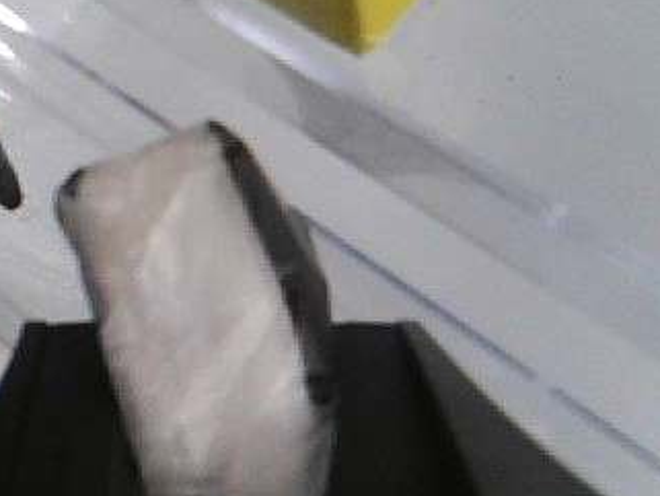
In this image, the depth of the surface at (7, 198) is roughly 19 centimeters.
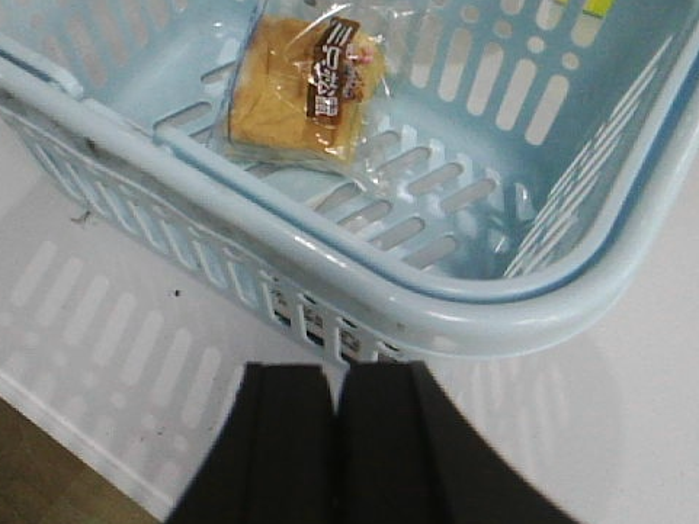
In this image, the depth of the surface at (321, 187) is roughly 42 centimeters.
